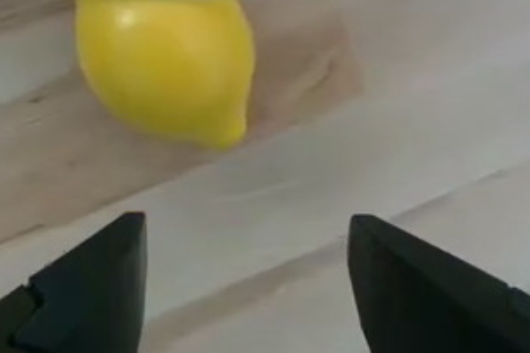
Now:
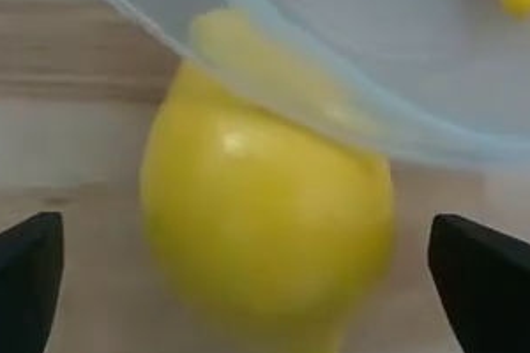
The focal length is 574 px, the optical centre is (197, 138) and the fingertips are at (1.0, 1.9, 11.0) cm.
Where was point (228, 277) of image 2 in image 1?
[155, 104]
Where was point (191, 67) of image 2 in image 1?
out of view
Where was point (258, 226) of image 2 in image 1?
[159, 67]
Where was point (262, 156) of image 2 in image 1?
[148, 22]
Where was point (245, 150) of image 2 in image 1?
[136, 21]
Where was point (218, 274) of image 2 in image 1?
[148, 104]
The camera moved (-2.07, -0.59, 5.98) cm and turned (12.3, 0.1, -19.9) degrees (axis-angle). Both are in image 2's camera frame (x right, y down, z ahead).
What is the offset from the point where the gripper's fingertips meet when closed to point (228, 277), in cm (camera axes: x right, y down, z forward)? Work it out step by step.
Same point in image 1: (155, 104)
Lens distortion: small
Without the rotation = (155, 104) rotated by (-12.3, -0.1, 19.9) degrees = (147, 213)
Parallax in x = 147 - 228 = -81 px
Pixels from centre = 147 - 197 = -50 px
Depth = (focal length * move right - pixels from centre * move ahead) / parallax = (574 * (-2.07) - (-50) * 5.98) / (-81) = (-1188.18 - (-299)) / (-81) = -889.18 / (-81) = 11.0 cm
Right of the camera = (x - centre x) * depth / focal length = (228 - 197) * 11.0 / 574 = 0.6 cm
Down from the camera = (y - centre y) * depth / focal length = (277 - 138) * 11.0 / 574 = 2.7 cm
From the fingertips = (right, down, depth) - fingertips = (0.6, 2.7, 11.0) - (1.0, 1.9, 11.0) = (-0.4, 0.8, 0.0) cm
Would the fingertips close on that exact spot? yes
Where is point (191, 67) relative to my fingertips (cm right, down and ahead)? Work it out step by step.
Same point in image 1: out of view, so can't triangulate
Estimated depth ~ 11.5 cm
Right of the camera = (x - centre x) * depth / focal length = (191 - 197) * 11.5 / 574 = -0.1 cm
Down from the camera = (y - centre y) * depth / focal length = (67 - 138) * 11.5 / 574 = -1.4 cm
From the fingertips = (right, down, depth) - fingertips = (-0.1, -1.4, 11.5) - (1.0, 1.9, 11.0) = (-1.1, -3.3, 0.5) cm
Would the fingertips close on that exact spot? no
